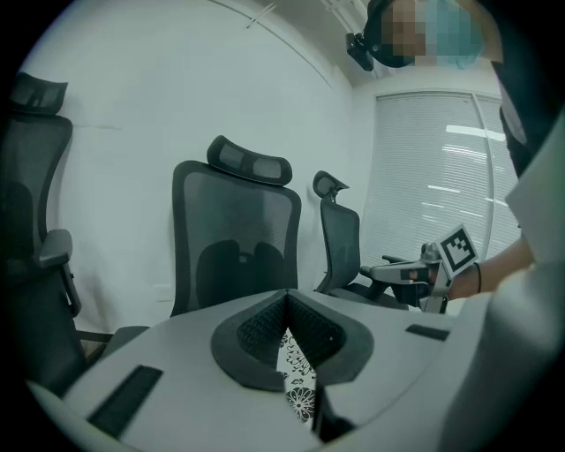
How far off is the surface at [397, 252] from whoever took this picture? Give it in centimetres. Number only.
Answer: 87.8
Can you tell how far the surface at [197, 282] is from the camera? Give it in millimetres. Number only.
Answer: 326
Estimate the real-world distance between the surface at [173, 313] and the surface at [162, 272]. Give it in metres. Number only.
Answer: 0.292
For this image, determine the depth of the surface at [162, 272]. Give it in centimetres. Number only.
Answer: 45.2
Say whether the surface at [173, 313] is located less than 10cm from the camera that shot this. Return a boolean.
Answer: false
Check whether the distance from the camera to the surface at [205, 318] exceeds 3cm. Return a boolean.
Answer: true
